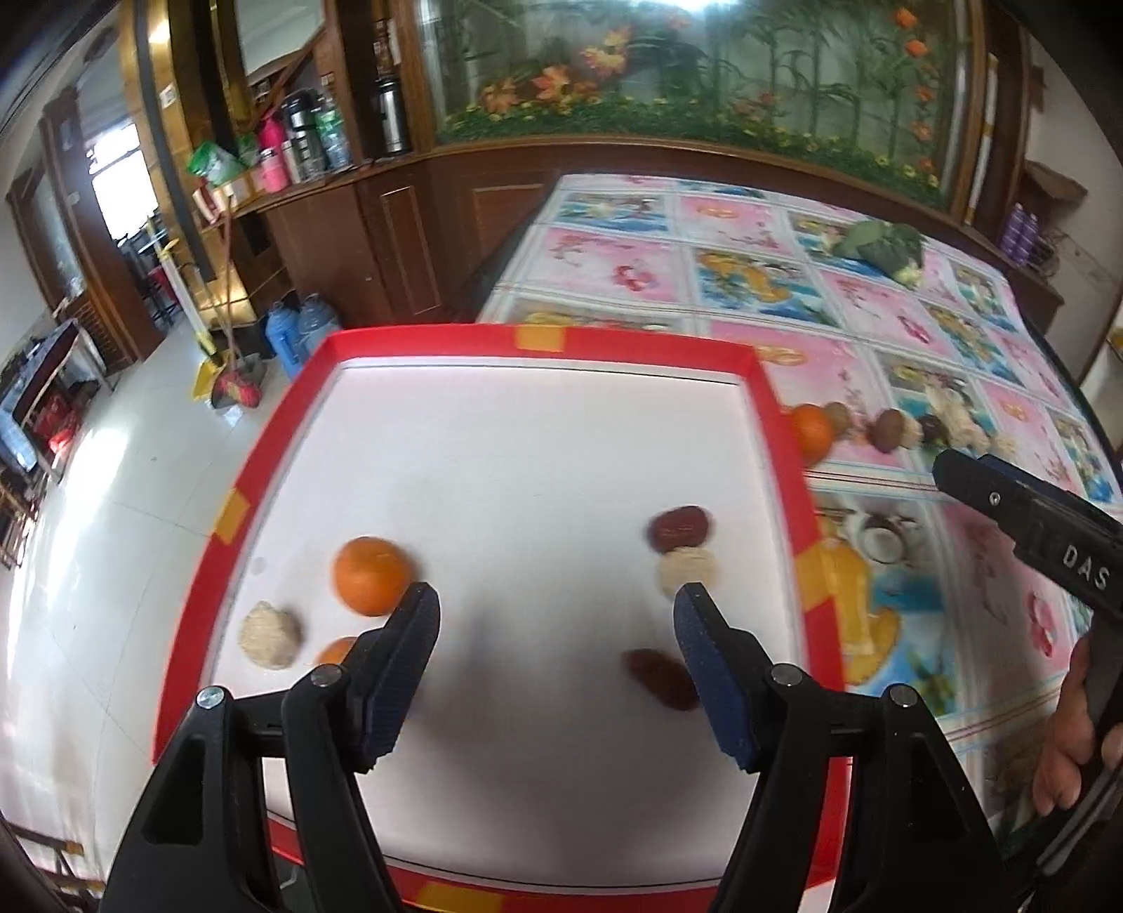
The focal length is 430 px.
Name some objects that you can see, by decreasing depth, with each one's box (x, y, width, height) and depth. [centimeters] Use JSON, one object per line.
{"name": "broom", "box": [215, 195, 46, 212], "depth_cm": 142.9}
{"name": "blue plastic bottle", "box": [265, 302, 43, 77], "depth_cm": 125.6}
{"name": "blue plastic bottle", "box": [298, 294, 44, 62], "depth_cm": 123.7}
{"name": "pink bottle", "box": [259, 147, 31, 46], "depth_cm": 100.2}
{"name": "beige round nut", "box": [823, 401, 31, 39], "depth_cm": 20.7}
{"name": "beige round nut", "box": [901, 412, 23, 37], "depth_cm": 20.3}
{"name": "white board with red border", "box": [155, 326, 686, 585], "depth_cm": 20.0}
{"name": "orange fruit", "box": [789, 403, 46, 65], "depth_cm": 18.9}
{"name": "beige round nut", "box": [657, 547, 62, 51], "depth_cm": 15.7}
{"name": "orange fruit", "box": [333, 537, 80, 80], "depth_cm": 14.0}
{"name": "beige round nut", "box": [238, 601, 65, 69], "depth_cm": 13.1}
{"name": "orange fruit", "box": [315, 637, 42, 29], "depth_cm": 12.8}

